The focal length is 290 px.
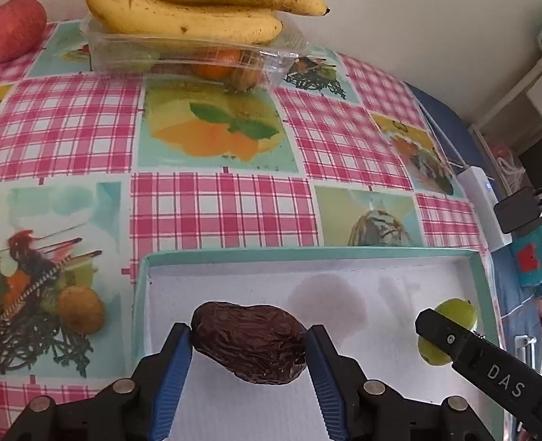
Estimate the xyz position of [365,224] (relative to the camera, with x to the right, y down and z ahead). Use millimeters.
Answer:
(74, 2, 224)

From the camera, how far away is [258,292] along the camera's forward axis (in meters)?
0.168

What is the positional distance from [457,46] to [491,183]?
0.820ft

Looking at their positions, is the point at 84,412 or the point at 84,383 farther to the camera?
the point at 84,383

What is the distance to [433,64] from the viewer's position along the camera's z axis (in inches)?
16.02

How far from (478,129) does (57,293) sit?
2.410ft

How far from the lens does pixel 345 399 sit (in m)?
0.070

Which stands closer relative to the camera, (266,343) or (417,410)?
(417,410)

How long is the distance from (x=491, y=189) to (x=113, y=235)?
44.7cm

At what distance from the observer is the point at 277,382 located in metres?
0.111

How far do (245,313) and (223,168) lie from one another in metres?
0.107

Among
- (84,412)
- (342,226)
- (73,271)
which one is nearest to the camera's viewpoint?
(84,412)

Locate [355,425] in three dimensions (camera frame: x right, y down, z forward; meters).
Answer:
(0.024, 0.054, 0.063)

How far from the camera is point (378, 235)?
226 mm

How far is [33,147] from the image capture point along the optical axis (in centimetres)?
15.0

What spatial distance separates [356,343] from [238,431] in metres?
0.095

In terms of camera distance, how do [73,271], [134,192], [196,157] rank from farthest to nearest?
1. [196,157]
2. [134,192]
3. [73,271]

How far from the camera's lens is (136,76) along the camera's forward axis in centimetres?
21.3

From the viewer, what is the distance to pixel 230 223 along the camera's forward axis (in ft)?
0.595

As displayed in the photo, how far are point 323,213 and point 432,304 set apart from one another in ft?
0.424

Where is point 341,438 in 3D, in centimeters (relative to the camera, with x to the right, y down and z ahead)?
(2.1, 5.9, 6.3)

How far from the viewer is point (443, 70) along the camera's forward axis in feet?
1.372

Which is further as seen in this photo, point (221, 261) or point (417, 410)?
point (221, 261)
